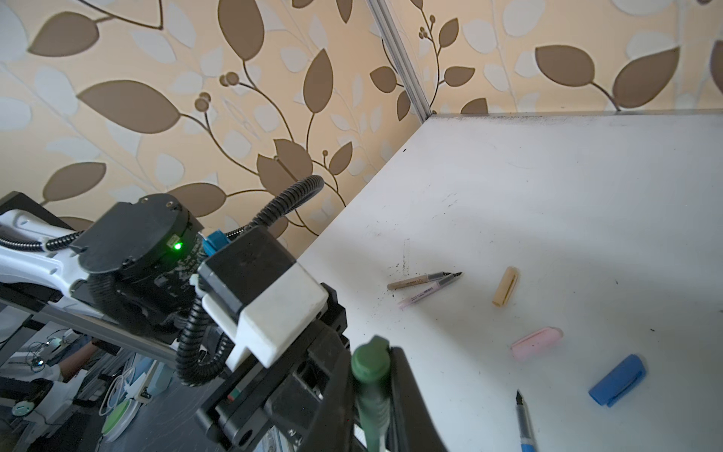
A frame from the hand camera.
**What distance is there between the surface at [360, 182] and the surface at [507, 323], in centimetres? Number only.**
61.2

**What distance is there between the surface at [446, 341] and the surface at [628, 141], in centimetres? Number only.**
41.8

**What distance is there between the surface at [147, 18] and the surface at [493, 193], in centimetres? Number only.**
75.6

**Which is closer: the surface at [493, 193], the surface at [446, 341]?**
surface at [446, 341]

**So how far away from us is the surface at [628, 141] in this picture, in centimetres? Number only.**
40.7

